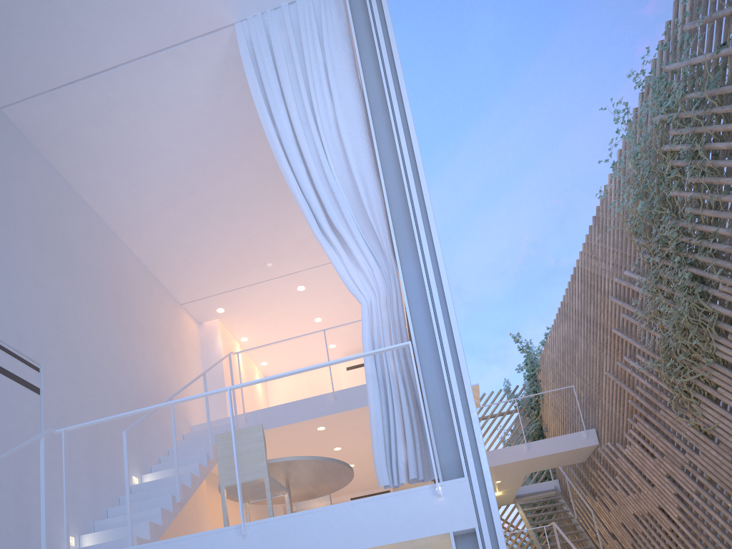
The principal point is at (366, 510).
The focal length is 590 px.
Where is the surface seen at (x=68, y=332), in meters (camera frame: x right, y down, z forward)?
(-1.53, -0.92, 3.03)

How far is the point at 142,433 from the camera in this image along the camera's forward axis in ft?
11.7

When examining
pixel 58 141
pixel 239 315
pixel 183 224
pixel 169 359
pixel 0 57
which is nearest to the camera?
pixel 0 57

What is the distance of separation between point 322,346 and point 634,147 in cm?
279

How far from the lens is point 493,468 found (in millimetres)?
5861

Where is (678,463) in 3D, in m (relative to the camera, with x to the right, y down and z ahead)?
(2.15, -0.33, 4.04)

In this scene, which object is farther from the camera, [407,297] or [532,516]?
[532,516]

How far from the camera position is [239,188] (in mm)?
3537

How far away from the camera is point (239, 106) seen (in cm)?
304

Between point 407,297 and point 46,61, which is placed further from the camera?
point 46,61

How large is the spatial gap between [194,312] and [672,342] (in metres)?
3.41

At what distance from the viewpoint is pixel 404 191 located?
221cm

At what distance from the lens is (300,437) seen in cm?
435

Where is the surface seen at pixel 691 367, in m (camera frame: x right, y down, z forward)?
(2.02, -0.89, 3.65)

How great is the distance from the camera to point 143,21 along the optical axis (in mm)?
2590

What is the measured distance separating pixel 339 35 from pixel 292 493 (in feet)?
6.47

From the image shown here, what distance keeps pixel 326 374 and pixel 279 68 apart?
3.17 metres

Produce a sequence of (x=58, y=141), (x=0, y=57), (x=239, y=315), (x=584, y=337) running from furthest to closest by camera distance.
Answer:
(x=584, y=337) > (x=239, y=315) > (x=58, y=141) > (x=0, y=57)

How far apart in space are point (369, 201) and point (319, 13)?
106cm

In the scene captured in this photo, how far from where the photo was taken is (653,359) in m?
4.29

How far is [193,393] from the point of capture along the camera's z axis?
173 inches

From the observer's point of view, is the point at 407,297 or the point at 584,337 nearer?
the point at 407,297

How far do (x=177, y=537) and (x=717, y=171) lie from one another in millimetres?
3361
